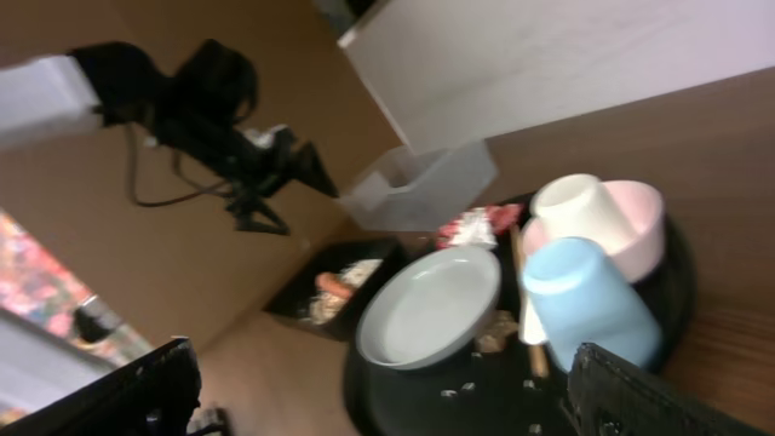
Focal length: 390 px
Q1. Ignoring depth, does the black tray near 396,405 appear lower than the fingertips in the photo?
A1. yes

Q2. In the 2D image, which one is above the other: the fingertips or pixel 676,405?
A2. the fingertips

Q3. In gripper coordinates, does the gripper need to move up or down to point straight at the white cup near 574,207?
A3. down

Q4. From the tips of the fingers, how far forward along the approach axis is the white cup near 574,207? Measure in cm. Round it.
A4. 23 cm

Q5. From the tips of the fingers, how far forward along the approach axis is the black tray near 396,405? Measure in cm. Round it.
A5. 20 cm

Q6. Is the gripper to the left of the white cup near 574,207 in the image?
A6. yes

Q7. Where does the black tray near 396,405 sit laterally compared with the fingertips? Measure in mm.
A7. 11 mm to the right

